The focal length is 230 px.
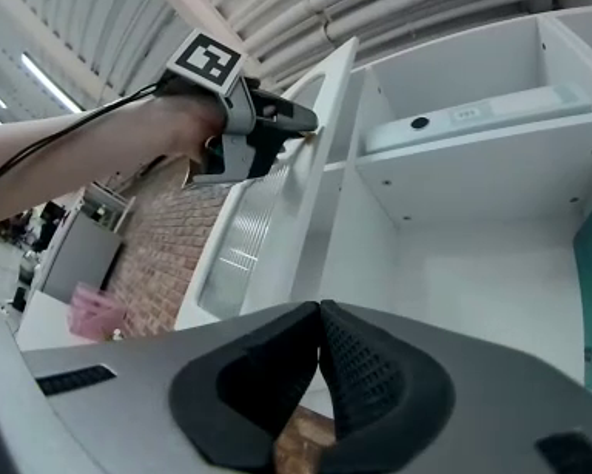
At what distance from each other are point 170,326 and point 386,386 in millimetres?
1344

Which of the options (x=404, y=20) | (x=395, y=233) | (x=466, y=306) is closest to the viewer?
(x=466, y=306)

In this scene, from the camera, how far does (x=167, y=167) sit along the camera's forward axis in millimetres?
2789

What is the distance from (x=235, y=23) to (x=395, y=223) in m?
1.863

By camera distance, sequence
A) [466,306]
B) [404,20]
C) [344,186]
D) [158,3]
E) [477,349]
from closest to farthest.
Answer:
[477,349]
[344,186]
[466,306]
[404,20]
[158,3]

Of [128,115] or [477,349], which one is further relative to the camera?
[128,115]

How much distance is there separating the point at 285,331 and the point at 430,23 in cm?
132.4

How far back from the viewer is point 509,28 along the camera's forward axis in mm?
243

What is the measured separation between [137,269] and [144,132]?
80.08 inches

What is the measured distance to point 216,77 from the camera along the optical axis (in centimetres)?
19.6

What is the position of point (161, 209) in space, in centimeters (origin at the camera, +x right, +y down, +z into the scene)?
(-130.2, -22.0, 210.9)

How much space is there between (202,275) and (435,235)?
0.486 metres

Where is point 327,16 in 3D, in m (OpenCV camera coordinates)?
(0.146, -1.119, 0.851)

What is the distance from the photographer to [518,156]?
9.03 inches

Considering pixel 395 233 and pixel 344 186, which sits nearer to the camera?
pixel 344 186

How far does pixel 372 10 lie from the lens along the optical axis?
0.710 metres

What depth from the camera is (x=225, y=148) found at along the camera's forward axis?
230 mm

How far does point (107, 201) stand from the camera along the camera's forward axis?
9.355ft

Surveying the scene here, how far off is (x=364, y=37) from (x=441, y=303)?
4.043 ft

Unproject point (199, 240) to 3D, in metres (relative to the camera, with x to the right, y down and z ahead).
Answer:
(-0.551, 0.031, 1.320)

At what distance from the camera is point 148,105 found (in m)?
0.194

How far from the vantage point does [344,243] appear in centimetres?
33.0
